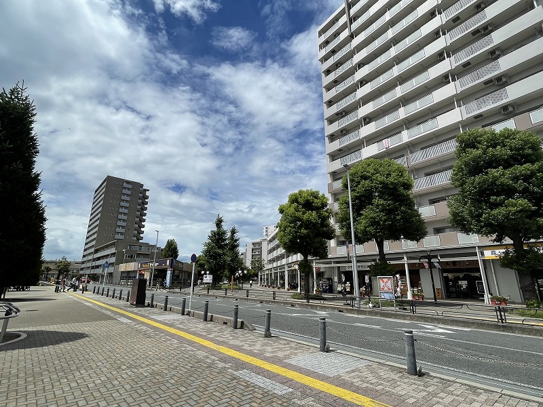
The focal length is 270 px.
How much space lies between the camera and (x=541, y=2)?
71.2 feet

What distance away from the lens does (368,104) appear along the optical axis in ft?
107

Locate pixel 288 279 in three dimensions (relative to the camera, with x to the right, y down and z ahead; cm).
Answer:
(333, 1529, 5494)

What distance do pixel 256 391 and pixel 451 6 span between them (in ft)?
118

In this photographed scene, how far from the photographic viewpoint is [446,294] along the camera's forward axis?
2452 centimetres

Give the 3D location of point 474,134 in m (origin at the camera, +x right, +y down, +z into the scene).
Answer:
(12.89, -4.37, 17.39)

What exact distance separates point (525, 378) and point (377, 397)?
12.3 ft

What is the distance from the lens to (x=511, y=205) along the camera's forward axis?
14320 millimetres

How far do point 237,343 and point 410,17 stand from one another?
1435 inches

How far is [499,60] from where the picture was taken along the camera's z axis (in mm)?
22484

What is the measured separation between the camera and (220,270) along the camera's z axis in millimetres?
47781

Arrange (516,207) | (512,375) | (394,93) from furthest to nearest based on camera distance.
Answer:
1. (394,93)
2. (516,207)
3. (512,375)

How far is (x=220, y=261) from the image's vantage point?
47531 millimetres

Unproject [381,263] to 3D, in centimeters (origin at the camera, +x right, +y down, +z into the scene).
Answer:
(807, 442, 2019)

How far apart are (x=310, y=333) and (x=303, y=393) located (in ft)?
19.3

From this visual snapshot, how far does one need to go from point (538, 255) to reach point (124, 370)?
18792 mm

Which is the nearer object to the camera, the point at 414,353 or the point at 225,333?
the point at 414,353

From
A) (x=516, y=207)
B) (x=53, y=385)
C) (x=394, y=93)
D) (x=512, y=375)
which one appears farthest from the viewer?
(x=394, y=93)

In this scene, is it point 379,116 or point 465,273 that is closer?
point 465,273

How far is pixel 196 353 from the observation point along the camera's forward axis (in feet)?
21.5

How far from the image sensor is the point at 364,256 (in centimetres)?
2930

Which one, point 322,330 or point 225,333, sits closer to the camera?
point 322,330

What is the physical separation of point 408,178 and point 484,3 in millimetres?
18802
